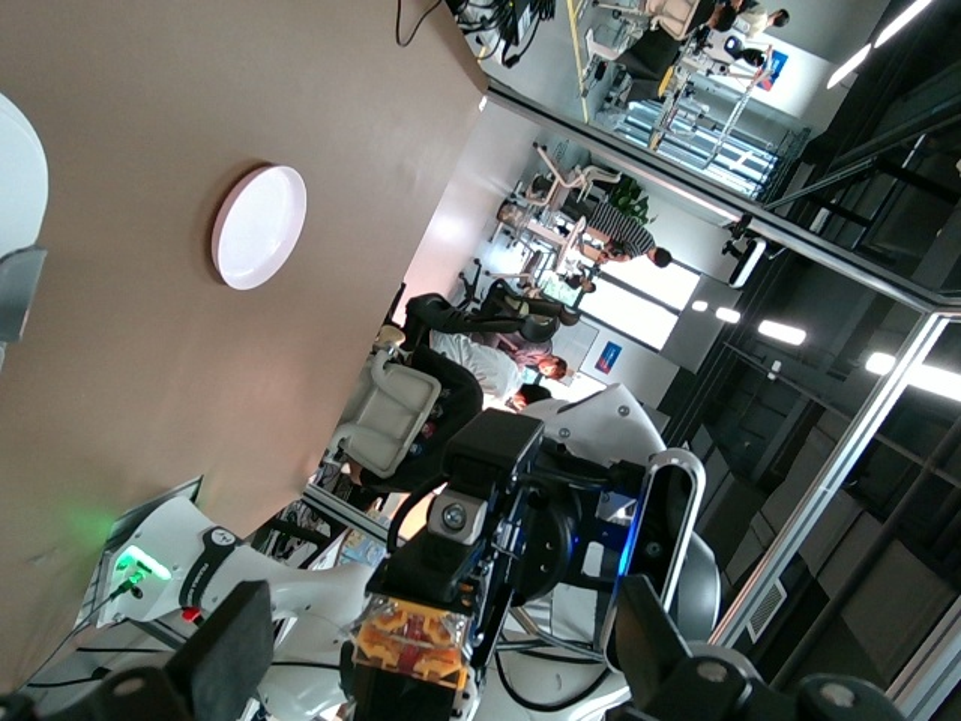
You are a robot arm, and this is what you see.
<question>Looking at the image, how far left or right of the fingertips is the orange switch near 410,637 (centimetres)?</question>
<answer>1.1 cm left.</answer>
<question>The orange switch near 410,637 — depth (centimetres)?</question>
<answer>16.6 cm.</answer>
